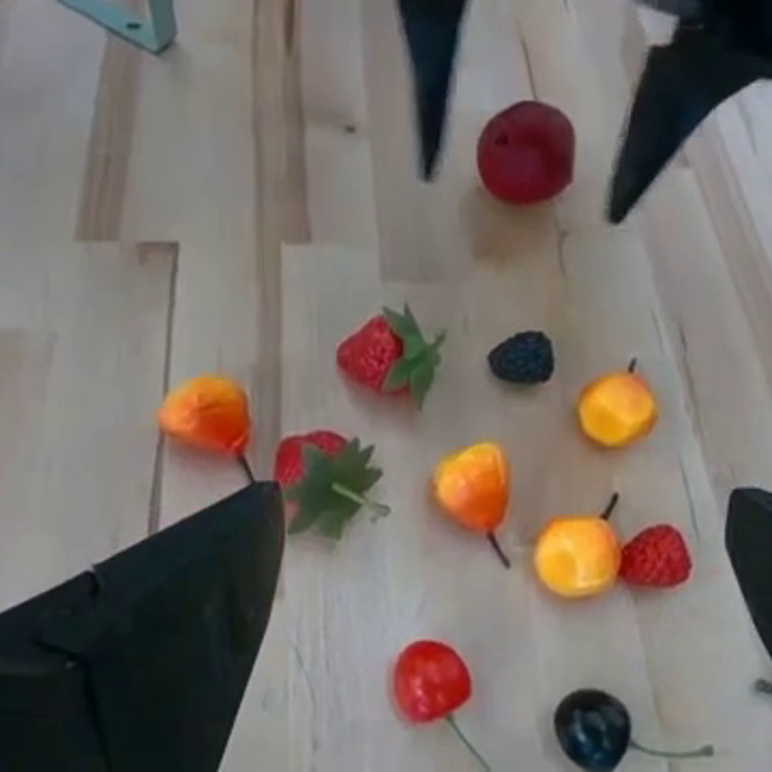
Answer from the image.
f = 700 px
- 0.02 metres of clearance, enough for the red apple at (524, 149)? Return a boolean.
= False
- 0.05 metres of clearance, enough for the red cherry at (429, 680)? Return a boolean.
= True
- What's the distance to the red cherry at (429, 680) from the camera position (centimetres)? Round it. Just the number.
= 22
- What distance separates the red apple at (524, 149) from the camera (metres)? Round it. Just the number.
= 0.31
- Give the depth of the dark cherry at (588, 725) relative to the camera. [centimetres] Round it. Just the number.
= 23
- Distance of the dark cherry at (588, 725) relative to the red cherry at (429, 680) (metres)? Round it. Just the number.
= 0.05
